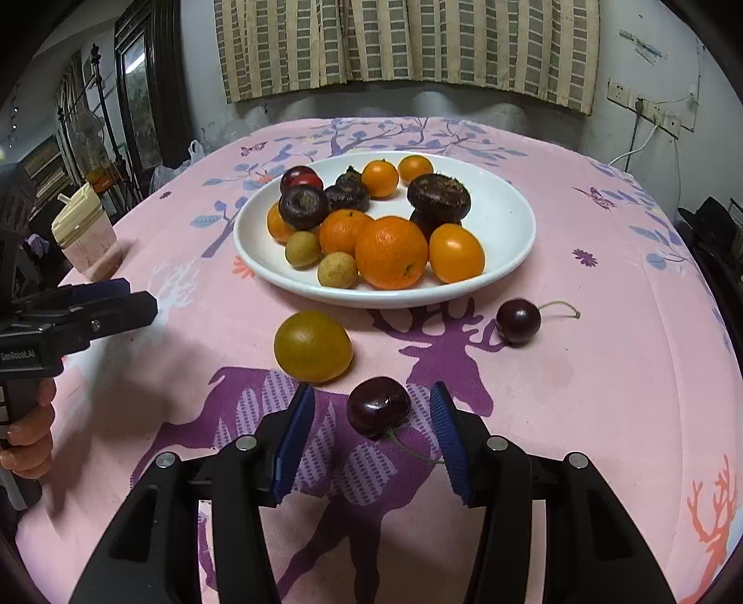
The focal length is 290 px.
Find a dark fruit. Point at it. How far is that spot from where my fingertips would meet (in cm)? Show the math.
Where the fingertips would meet: at (375, 395), depth ≈ 12.9 cm
Dark fruit: at (377, 403), depth ≈ 12.1 cm
Forward = object depth - fingertip depth = 12.1 - 12.9 = -0.8 cm
Right of the fingertips ≈ 0.1 cm
Down from the fingertips ≈ 0.1 cm
Distance = √(forward² + right² + down²) = √((-0.8)² + 0.1² + 0.1²) = 0.8 cm
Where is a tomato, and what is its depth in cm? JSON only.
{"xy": [380, 177], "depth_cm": 25.5}
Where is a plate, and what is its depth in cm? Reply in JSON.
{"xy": [501, 219], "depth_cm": 23.2}
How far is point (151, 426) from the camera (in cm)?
13.4
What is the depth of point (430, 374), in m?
0.15
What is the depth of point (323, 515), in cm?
10.7
